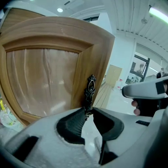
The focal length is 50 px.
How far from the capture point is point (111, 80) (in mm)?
2155

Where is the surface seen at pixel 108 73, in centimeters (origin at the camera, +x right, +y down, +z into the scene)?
(116.8, -53.1, 217.5)

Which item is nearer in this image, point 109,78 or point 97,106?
point 97,106

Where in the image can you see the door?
[43, 76]

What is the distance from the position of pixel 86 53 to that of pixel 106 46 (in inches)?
1.57

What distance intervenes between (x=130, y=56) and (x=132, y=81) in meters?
1.212

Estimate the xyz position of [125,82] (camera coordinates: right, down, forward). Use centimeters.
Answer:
(204.6, -6.6, 195.5)

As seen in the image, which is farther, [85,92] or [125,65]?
[125,65]

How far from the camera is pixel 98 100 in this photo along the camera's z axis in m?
0.860

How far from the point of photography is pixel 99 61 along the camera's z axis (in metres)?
0.081

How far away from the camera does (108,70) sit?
214.9cm

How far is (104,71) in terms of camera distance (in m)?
0.091

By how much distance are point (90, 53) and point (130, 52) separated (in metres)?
2.813

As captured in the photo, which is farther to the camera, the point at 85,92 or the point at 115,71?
the point at 115,71

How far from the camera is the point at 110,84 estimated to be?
86.39 inches

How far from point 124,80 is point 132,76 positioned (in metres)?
0.518

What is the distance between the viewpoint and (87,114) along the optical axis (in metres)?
0.100

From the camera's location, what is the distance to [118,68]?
6.135 ft
